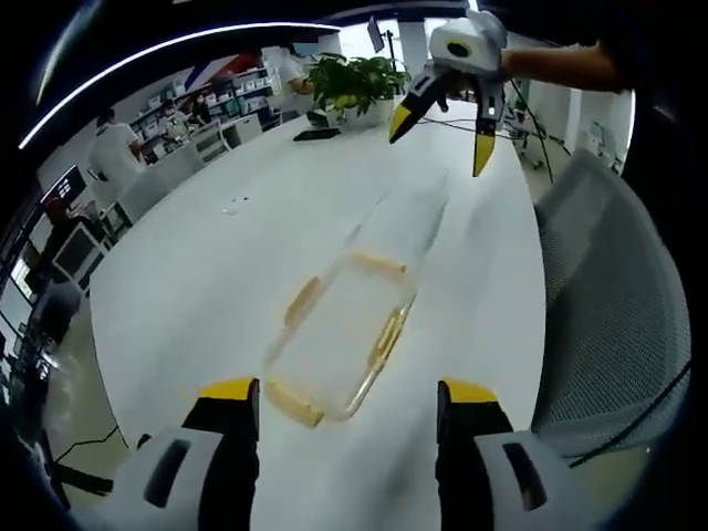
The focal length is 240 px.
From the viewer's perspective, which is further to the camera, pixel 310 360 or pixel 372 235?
pixel 372 235

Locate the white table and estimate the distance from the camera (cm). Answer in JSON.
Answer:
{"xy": [199, 277], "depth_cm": 33.1}

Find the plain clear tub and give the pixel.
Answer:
(404,221)

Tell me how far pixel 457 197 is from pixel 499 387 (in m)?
0.325

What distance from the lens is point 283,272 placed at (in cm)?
30.7

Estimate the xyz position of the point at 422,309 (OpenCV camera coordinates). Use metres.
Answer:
(0.077, 0.039, 0.244)

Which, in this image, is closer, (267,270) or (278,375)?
(278,375)

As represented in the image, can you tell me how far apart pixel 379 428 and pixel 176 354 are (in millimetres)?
271

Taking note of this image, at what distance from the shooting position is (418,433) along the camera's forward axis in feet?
0.530

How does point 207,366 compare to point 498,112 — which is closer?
point 498,112

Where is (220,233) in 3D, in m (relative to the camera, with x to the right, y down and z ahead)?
(-0.254, -0.076, 0.403)

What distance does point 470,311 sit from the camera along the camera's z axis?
0.232 metres

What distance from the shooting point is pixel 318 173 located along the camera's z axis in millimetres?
508

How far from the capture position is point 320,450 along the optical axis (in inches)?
6.33

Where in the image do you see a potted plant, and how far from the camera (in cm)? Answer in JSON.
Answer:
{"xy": [354, 83], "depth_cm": 60.9}

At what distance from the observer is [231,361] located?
0.749 ft

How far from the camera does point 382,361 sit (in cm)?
20.9

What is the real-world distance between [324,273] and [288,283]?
4.9cm

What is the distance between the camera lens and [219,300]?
0.291 meters

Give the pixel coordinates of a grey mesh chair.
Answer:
(608, 299)

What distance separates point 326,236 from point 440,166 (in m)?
0.331
